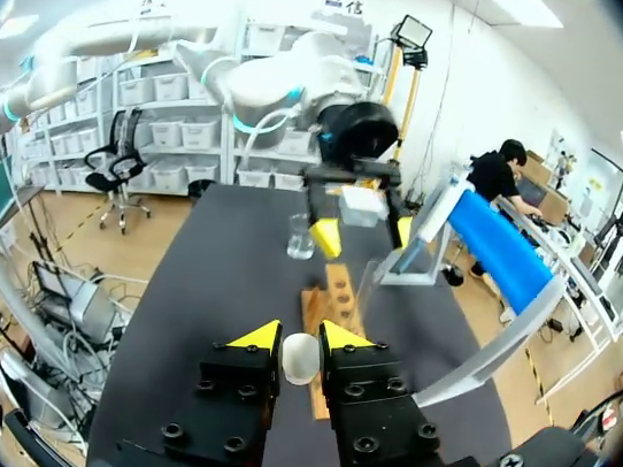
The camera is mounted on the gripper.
the spot at (176, 140) depth value: 6 ft.
the spot at (107, 263) depth estimate: 4 ft.
measured depth of the spot at (444, 158): 8 ft.
range to the spot at (128, 291): 4 ft.
